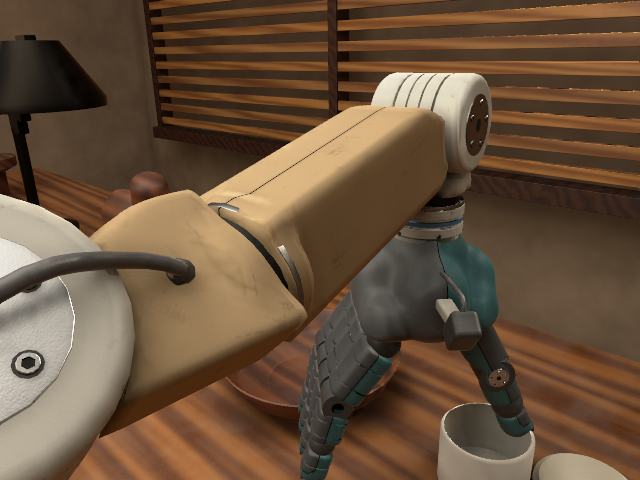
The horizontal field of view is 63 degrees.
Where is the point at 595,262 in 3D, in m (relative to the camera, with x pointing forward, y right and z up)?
(1.768, 0.928, -0.076)

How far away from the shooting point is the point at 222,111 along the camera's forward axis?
8.481 feet

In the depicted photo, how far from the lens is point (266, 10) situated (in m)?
2.21

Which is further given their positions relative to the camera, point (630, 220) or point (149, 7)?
point (149, 7)

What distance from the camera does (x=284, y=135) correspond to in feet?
7.67

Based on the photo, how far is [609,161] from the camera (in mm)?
1658

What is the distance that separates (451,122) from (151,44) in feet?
9.32

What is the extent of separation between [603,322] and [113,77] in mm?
2908

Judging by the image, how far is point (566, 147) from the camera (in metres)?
1.55

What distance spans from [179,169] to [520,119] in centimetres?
228.5

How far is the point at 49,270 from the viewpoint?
0.15 metres

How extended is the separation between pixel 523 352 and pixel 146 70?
3081 millimetres

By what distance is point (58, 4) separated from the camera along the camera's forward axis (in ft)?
9.41

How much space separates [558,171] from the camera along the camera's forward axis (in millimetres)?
1585

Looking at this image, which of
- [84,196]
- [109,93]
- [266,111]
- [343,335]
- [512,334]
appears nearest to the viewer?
[343,335]

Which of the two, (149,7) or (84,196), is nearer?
(84,196)

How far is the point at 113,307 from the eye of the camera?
167 mm

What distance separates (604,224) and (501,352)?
1.49 m

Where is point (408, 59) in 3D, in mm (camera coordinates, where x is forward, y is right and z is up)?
(2038, 344, 701)

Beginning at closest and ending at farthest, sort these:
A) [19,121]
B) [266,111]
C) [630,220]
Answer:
1. [19,121]
2. [630,220]
3. [266,111]

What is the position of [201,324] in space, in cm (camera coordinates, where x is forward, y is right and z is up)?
(19.5, -4.4, -3.1)

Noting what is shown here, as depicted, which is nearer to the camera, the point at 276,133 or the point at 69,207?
the point at 69,207

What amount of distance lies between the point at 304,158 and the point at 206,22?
280.4 centimetres
